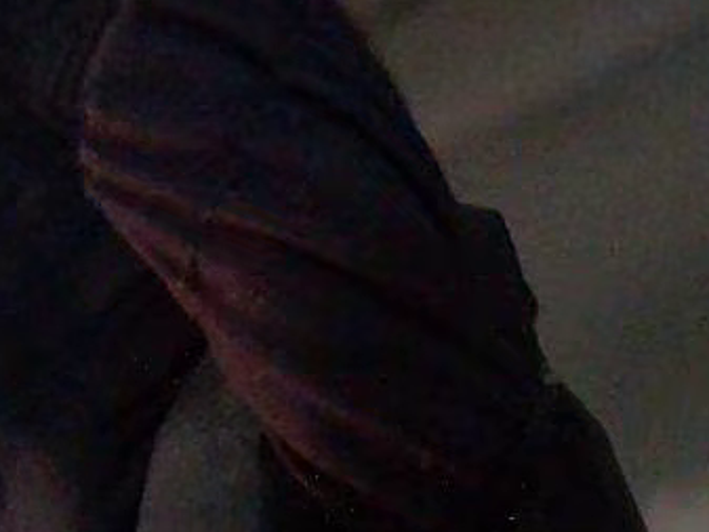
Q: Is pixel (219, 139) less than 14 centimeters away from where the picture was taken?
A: yep
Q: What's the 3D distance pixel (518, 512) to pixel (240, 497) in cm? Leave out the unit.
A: 2
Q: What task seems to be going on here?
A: The photo is too dark and close-up to tell what task is going on.
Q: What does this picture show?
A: A very dim, grainy close-up of dark, creased material with a faint reddish tint, against a paler greyish background.
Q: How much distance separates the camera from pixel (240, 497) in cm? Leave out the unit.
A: 6
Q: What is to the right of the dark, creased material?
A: A paler, greyish-brown surface
